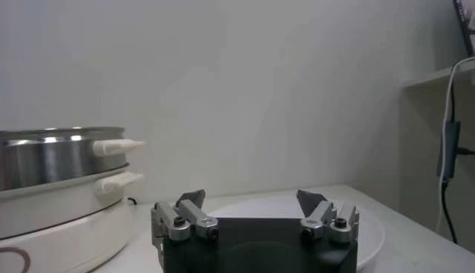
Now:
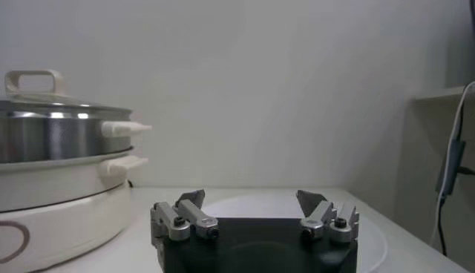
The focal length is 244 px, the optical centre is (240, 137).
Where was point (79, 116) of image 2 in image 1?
[71, 138]
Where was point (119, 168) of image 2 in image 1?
[114, 185]
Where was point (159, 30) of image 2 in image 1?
[147, 50]
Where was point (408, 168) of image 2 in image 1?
[408, 156]
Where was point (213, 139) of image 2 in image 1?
[210, 149]
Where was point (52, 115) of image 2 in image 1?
[45, 140]
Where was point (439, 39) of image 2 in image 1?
[422, 26]
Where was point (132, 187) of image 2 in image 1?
[136, 204]
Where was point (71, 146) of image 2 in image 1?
[66, 168]
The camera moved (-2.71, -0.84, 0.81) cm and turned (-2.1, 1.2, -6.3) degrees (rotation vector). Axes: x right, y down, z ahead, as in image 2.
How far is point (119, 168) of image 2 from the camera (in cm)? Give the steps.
Match in image 1: (114, 185)
Lens distortion: small
Without the rotation = (114, 185) rotated by (2.1, -1.2, 6.3) degrees = (104, 162)
Shift in x = 104 - 119 = -15 px
Pixels from centre = 104 - 240 = -136 px
Depth = (focal length × move right - pixels from centre × move ahead) / shift = (244 × (-2.71) - (-136) × 0.81) / (-15) = (-661.24 - (-110.16)) / (-15) = -551.08 / (-15) = 36.7 cm
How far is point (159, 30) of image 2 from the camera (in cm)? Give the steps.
Match in image 1: (147, 50)
Lens distortion: small
Without the rotation = (147, 50) rotated by (2.1, -1.2, 6.3) degrees = (151, 29)
Shift in x = 151 - 159 = -8 px, too small to triangulate
Estimated depth ≈ 70.1 cm
